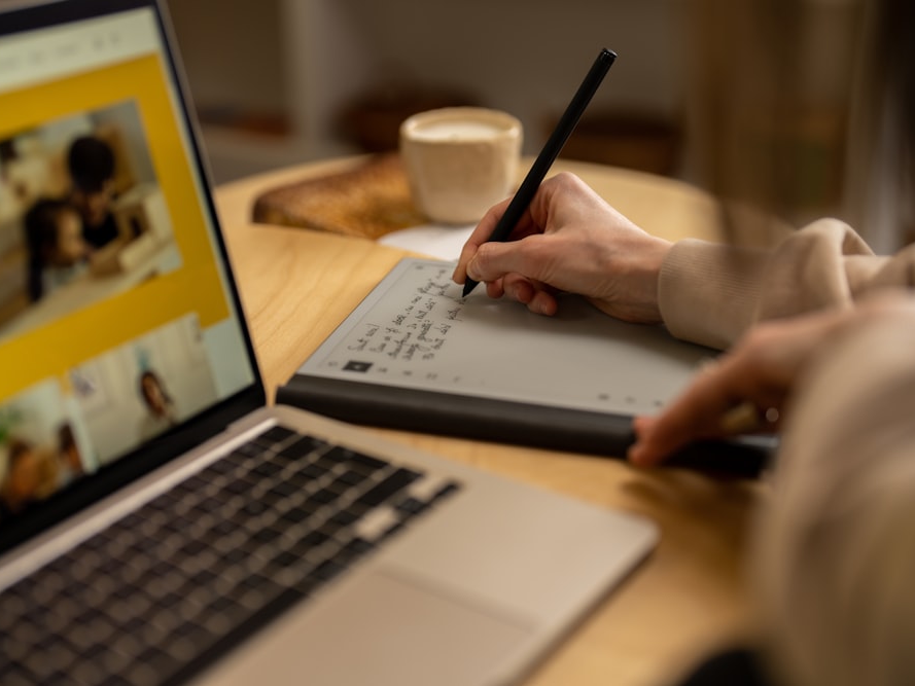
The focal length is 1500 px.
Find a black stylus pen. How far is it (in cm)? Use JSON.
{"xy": [549, 152], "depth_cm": 83.9}
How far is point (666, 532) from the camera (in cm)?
65.0
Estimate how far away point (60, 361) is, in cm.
64.6
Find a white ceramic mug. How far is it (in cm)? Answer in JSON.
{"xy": [460, 160], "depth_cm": 95.4}
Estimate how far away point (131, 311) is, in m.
0.670
